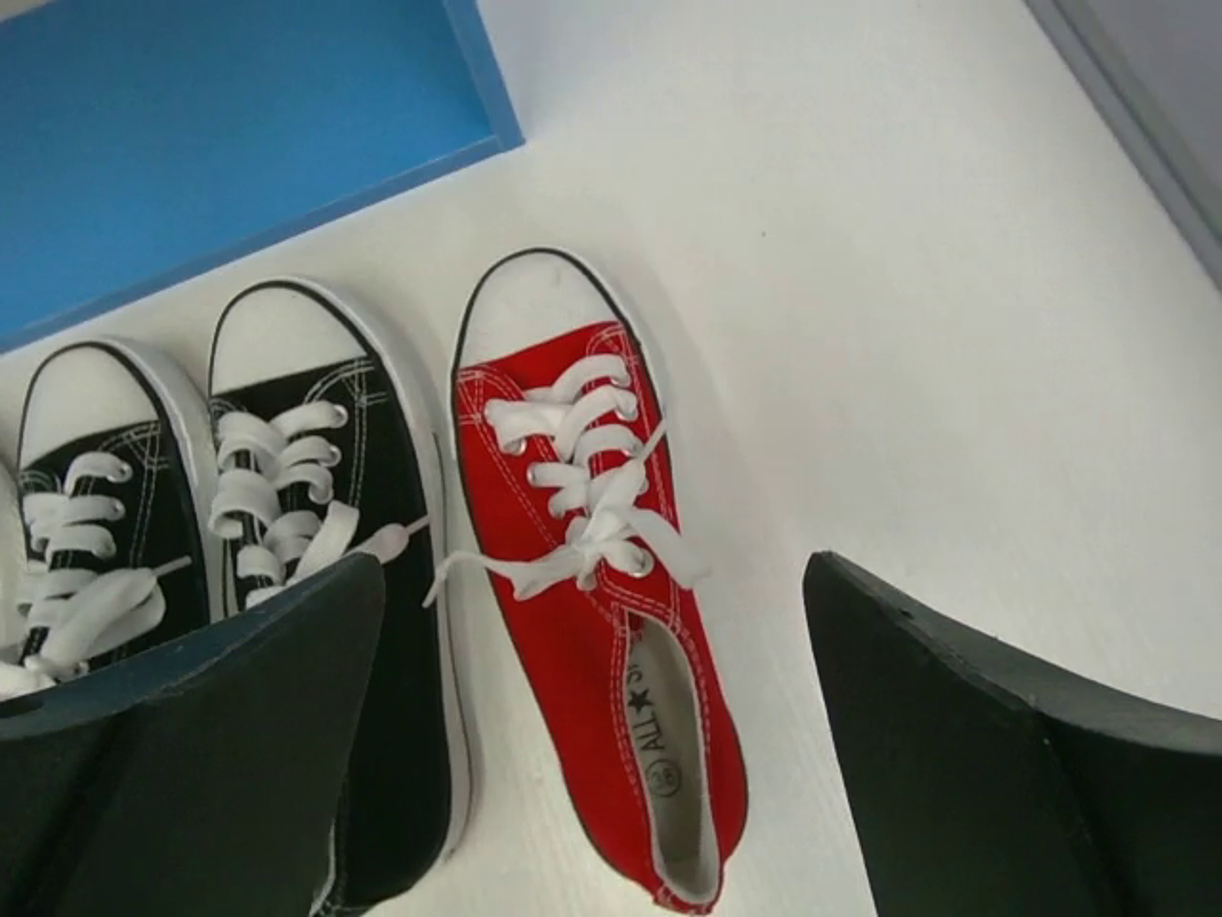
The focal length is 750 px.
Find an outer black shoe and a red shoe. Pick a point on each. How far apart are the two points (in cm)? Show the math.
Outer black shoe: pixel (319, 402), depth ≈ 29.3 cm
Red shoe: pixel (558, 392), depth ≈ 28.0 cm
Gap across the image ≈ 9.5 cm
Depth gap = 29.3 − 28.0 = 1.3 cm
Straight-line distance = √(gap across the image² + depth gap²) = √(9.5² + 1.3²) = 9.6 cm
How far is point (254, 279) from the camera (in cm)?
36.5
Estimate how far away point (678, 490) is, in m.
0.315
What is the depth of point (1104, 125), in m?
0.335
